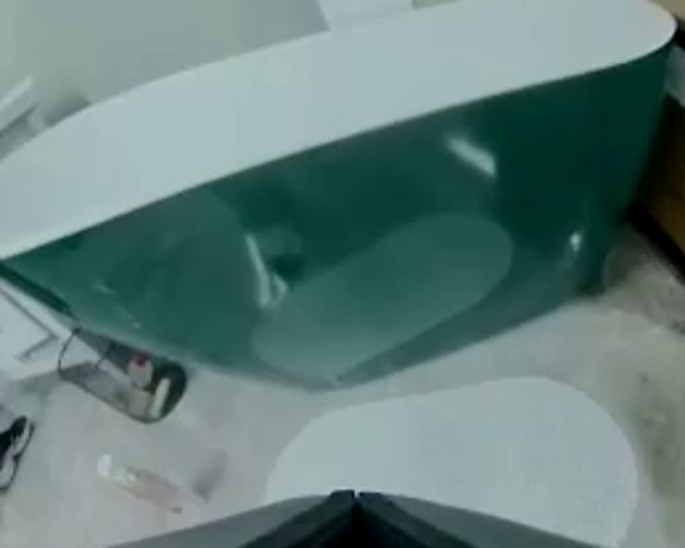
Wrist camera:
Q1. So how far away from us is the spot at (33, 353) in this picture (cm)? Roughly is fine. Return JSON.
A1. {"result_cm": 98}

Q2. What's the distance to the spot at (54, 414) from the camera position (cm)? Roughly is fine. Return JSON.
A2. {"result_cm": 114}

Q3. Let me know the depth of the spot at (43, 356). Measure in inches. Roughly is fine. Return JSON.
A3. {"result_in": 39}

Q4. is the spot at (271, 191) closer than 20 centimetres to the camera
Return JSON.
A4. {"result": false}

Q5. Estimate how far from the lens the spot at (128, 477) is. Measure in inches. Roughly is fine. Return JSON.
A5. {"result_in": 25}

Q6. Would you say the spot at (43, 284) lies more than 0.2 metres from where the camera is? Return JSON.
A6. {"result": true}

